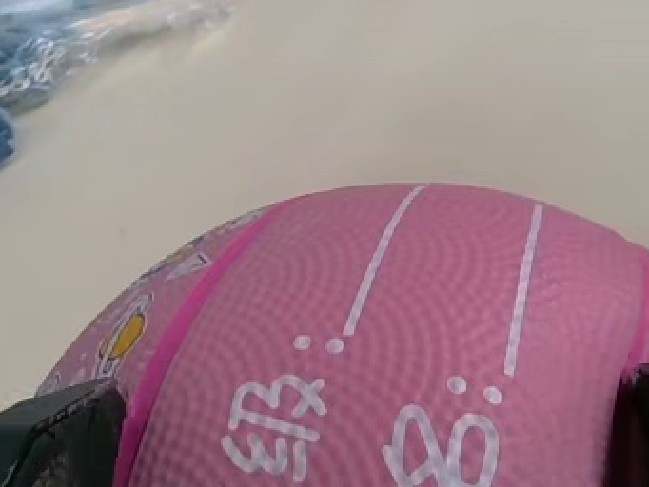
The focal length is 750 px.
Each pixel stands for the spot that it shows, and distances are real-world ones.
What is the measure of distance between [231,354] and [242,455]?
1.5cm

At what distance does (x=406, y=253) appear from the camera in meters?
0.105

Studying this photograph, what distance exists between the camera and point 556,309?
0.097 m

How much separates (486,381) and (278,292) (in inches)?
1.25

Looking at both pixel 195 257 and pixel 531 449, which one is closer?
pixel 531 449

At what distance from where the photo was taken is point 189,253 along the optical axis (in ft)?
0.426

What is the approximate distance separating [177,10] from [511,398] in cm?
51.5

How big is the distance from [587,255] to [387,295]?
0.033 metres

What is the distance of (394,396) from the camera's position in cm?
8.5

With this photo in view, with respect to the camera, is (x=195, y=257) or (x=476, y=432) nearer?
(x=476, y=432)

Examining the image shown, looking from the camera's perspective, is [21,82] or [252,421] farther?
[21,82]

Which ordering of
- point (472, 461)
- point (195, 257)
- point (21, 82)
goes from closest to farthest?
point (472, 461)
point (195, 257)
point (21, 82)

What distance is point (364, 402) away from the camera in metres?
0.086

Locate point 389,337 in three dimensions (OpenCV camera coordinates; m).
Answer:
(0.008, 0.012, 0.092)

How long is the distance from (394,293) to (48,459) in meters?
0.047

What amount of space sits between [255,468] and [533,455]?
1.24 inches

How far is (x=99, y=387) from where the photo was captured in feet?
0.296

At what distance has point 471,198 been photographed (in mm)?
121

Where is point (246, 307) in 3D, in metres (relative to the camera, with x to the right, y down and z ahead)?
(-0.011, 0.009, 0.103)

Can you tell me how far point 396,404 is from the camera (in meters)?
0.085

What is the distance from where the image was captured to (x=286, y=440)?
0.085 meters

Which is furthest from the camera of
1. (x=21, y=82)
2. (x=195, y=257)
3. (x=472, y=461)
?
(x=21, y=82)

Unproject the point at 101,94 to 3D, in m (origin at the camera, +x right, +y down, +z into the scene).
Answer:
(-0.155, -0.103, 0.531)
